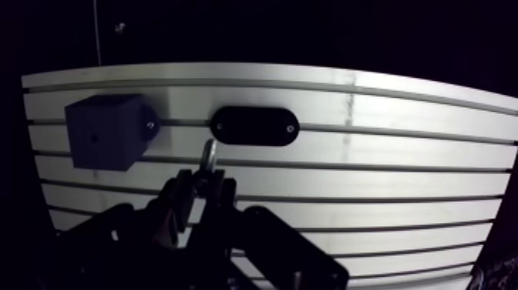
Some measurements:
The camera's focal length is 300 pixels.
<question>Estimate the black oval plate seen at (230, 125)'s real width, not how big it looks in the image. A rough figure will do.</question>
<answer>Close to 44 mm.</answer>
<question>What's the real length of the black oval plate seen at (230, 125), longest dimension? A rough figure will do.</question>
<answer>I'd put the black oval plate seen at (230, 125) at 105 mm.</answer>
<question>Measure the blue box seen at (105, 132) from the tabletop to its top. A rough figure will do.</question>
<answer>It stands 73 mm high.</answer>
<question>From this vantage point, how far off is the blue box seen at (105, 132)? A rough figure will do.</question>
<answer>The depth is 287 mm.</answer>
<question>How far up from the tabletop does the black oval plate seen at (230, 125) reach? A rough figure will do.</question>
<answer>It stands 16 mm high.</answer>
